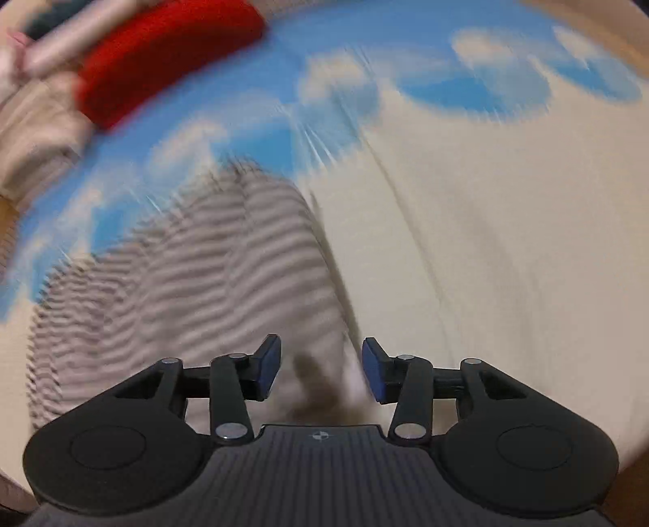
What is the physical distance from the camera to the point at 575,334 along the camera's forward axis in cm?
16.8

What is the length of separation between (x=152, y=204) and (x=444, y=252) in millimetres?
414

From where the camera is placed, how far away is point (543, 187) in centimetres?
23.1

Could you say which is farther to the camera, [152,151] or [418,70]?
[152,151]

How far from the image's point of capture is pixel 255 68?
564 millimetres

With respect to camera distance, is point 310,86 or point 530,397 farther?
point 310,86

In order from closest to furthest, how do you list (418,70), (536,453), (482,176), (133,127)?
(536,453)
(482,176)
(418,70)
(133,127)

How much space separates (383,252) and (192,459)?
22.5 cm

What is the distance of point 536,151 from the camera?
252mm

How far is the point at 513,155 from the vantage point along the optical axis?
0.848ft

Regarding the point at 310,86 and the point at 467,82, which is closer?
the point at 467,82

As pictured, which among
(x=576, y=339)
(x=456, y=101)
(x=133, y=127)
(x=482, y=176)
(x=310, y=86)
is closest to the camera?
(x=576, y=339)

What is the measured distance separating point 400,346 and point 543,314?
11.7 cm

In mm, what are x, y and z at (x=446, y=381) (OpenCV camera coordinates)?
(36, 32, 78)

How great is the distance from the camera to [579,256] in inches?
7.55

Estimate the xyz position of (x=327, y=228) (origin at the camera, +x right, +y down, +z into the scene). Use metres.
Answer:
(0.005, -0.040, 0.280)

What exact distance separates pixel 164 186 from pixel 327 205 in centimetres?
29.8

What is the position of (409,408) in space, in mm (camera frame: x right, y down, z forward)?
(21, 32, 64)

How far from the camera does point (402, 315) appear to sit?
8.70 inches

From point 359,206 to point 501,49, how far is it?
0.46m

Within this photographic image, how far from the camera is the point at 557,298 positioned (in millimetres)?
186

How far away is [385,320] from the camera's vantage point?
8.81 inches

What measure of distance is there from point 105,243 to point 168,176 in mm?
156
